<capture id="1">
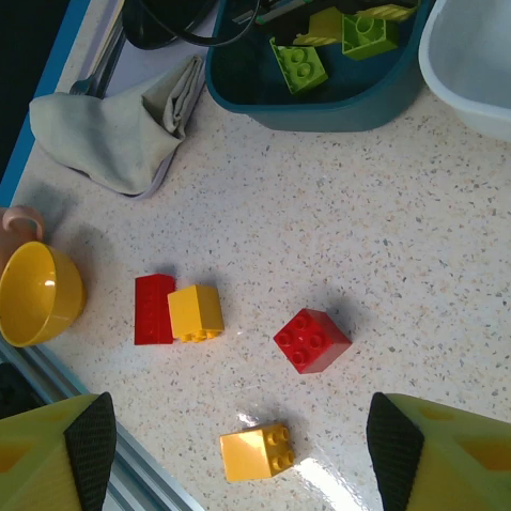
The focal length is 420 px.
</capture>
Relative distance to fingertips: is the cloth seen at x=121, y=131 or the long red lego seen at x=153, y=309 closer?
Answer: the long red lego
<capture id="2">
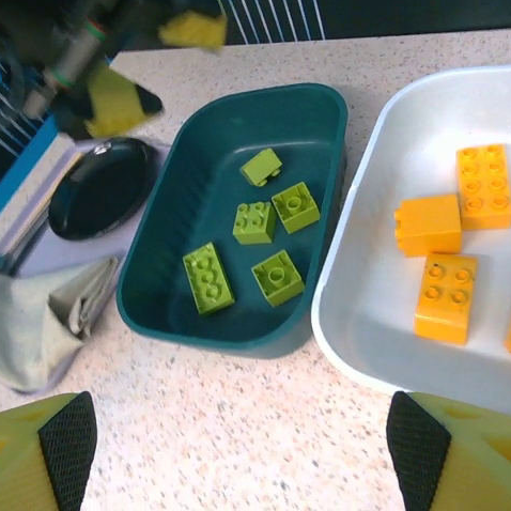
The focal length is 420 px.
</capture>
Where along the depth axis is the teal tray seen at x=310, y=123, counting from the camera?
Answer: 394 millimeters
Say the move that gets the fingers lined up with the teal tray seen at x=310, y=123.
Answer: right 69 millimeters, up 12 millimeters
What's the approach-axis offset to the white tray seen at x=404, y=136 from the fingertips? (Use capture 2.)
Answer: 273 millimeters
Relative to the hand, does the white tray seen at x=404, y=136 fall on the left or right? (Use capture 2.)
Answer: right
